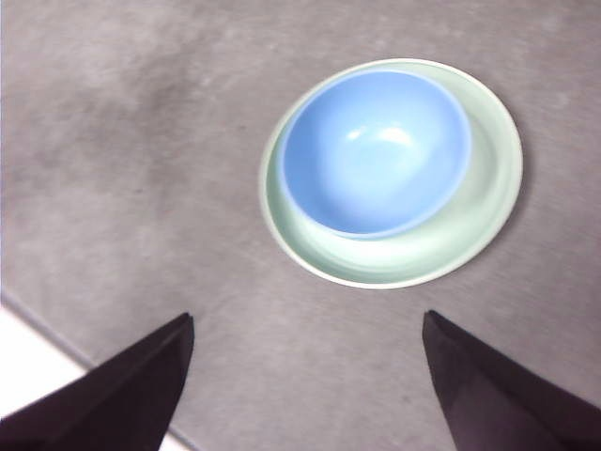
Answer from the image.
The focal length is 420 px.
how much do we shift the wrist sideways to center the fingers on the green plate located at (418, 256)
Should be 84 mm right.

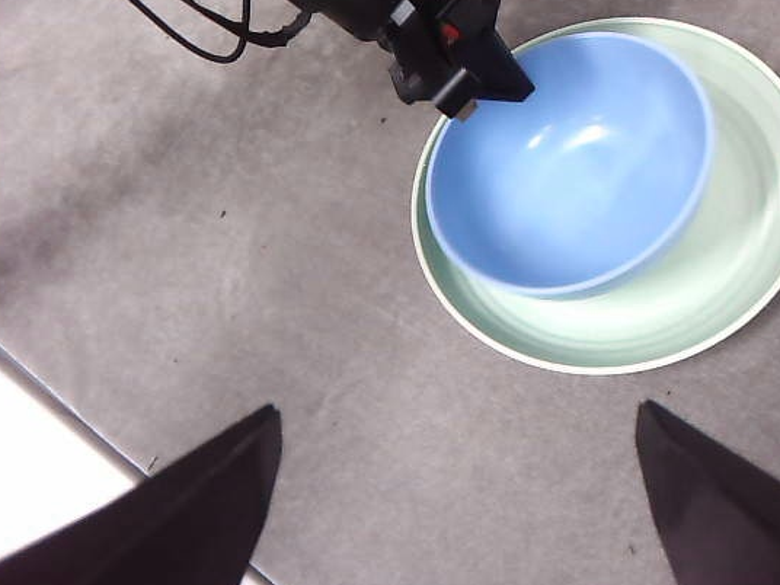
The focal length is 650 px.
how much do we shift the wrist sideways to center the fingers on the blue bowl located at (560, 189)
Should be 56 mm right.

